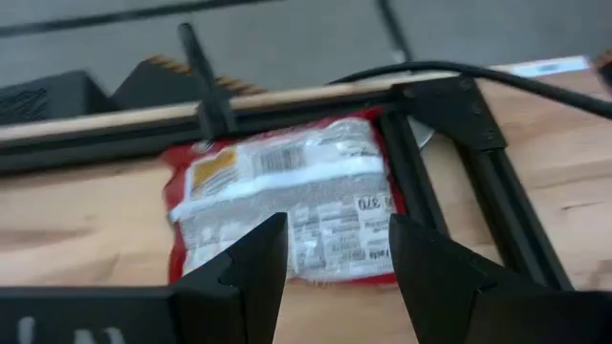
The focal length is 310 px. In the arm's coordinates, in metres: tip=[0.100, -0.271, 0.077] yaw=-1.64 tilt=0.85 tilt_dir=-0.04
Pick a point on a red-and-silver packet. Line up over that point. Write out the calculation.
Red-and-silver packet: at (288, 204)
Spot straight below the gripper: (333, 259)
Error right in the picture ≈ -0.022 m
Error up in the picture ≈ 0.029 m
Picture right, in the arm's axes = (cos(yaw), sin(yaw)) = (cos(-1.64), sin(-1.64)) = (-0.069, -0.998)
Picture up, in the arm's axes = (-sin(yaw), cos(yaw)) = (0.998, -0.069)
Move = error right × picture right + error up × picture up = -0.022 × (-0.069, -0.998) + 0.029 × (0.998, -0.069) = (0.030, 0.020) m
New position = tip + move = (0.100, -0.271) + (0.030, 0.020) = (0.130, -0.251) m
Length of the move = √(0.030² + 0.020²) = 0.036 m
Already lined up (within 0.02 m)? 0.036 ≥ 0.02, so no
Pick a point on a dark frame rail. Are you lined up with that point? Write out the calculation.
Dark frame rail: at (469, 162)
Spot straight below the gripper: (333, 259)
Error right in the picture ≈ 0.093 m
Error up in the picture ≈ 0.069 m
Picture right, in the arm's axes = (cos(yaw), sin(yaw)) = (cos(-1.64), sin(-1.64)) = (-0.069, -0.998)
Picture up, in the arm's axes = (-sin(yaw), cos(yaw)) = (0.998, -0.069)
Move = error right × picture right + error up × picture up = 0.093 × (-0.069, -0.998) + 0.069 × (0.998, -0.069) = (0.062, -0.098) m
New position = tip + move = (0.100, -0.271) + (0.062, -0.098) = (0.162, -0.369) m
Length of the move = √(0.062² + (-0.098)²) = 0.116 m
Lined up (within 0.02 m)? 0.116 ≥ 0.02, so no
